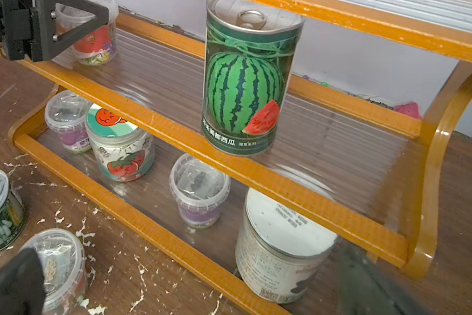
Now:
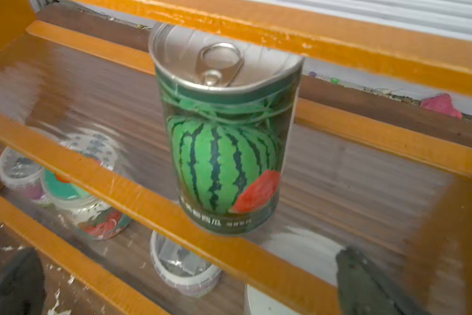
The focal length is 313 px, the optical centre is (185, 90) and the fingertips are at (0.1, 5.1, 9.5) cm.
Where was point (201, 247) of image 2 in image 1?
[219, 161]
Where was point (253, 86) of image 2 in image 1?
[273, 31]
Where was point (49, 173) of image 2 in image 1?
[92, 117]
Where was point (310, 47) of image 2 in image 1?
[308, 10]
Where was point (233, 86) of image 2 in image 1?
[260, 30]
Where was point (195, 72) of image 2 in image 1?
[236, 23]
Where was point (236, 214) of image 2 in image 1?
[247, 135]
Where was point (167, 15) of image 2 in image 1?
out of view
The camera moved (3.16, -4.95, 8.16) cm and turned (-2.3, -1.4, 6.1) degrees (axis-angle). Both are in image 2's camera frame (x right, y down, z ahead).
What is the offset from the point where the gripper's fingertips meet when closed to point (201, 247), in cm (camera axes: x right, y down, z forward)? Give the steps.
In image 1: (219, 161)
Lens distortion: small
With the camera's turn undone = (219, 161) rotated by (2.3, 1.4, -6.1) degrees = (233, 144)
Shift in y = 144 - 247 = -103 px
Pixels from centre = 144 - 90 = 54 px
Depth = (focal length * move down - pixels from centre * move ahead) / shift = (313 * (-4.95) - 54 * 8.16) / (-103) = (-1549.35 - 440.64) / (-103) = -1989.99 / (-103) = 19.3 cm
Right of the camera: about 1.0 cm
Down from the camera: about 9.1 cm
From the fingertips = (right, down, depth) - fingertips = (1.0, 9.1, 19.3) - (0.1, 5.1, 9.5) = (0.9, 4.0, 9.8) cm
Would closing now pinch that exact spot? no
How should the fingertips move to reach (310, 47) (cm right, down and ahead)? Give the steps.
In image 1: (308, 10)
Lens distortion: small, but non-square pixels can throw off triangulation
Depth by eye: about 11.4 cm
Right of the camera = (x - centre x) * depth / focal length = (310 - 185) * 11.4 / 313 = 4.6 cm
Down from the camera = (y - centre y) * depth / focal length = (47 - 90) * 11.4 / 313 = -1.6 cm
From the fingertips = (right, down, depth) - fingertips = (4.6, -1.6, 11.4) - (0.1, 5.1, 9.5) = (4.5, -6.7, 1.9) cm
Would closing now pinch that exact spot? no
